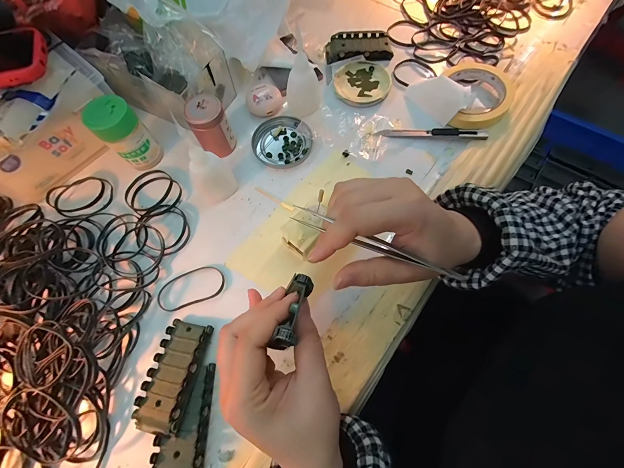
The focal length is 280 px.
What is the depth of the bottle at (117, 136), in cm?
33.9
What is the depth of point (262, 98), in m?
0.380
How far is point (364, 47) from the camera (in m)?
0.418
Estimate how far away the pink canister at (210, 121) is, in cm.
34.9
